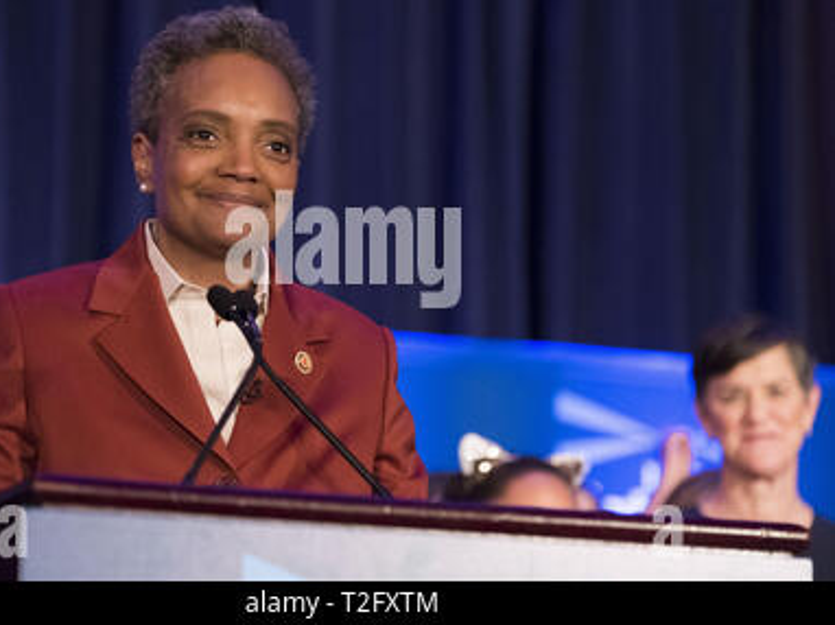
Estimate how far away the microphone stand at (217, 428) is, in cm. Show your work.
Edges: (258, 360), (185, 485)
Actual span across the line of sight ≈ 11.9 cm
Span in the image = √((258 - 185)² + (485 - 360)²) = 145 px
Focal length ≈ 6230 px
Depth = focal length · actual span / span in the image = 6230 · 11.9 / 145 = 511.3 cm
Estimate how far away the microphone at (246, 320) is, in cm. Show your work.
Edges: (237, 289), (377, 496)
Actual span across the line of sight ≈ 21.0 cm
Span in the image = √((377 - 237)² + (496 - 289)²) = 250 px
Depth = focal length · actual span / span in the image = 6230 · 21.0 / 250 = 523.3 cm
